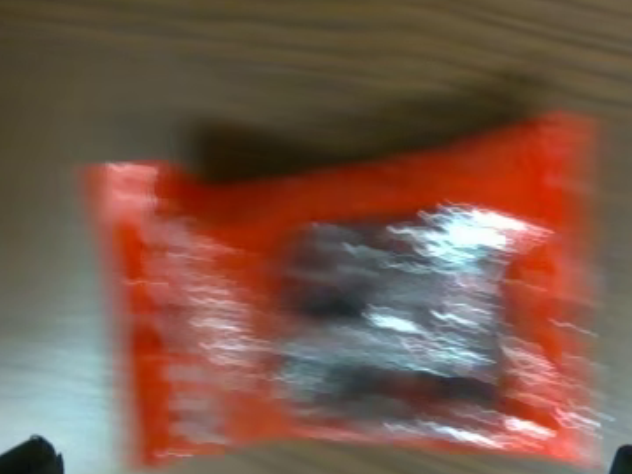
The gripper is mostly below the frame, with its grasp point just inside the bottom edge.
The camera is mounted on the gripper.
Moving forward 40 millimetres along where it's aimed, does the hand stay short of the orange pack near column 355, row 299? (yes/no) Yes.
